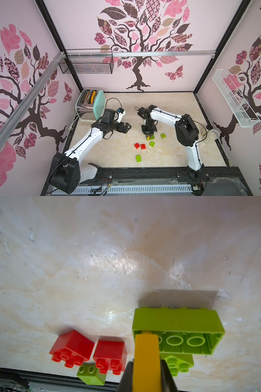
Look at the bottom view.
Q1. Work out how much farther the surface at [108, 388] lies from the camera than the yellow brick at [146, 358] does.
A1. 0.209 m

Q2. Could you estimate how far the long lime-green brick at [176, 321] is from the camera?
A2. 0.094 m

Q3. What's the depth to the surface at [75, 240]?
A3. 0.084 m

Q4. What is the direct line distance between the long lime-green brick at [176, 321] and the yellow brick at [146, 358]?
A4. 0.035 m

